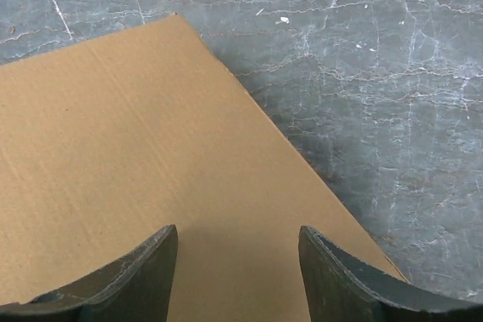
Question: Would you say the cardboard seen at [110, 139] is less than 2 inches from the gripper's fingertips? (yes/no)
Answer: No

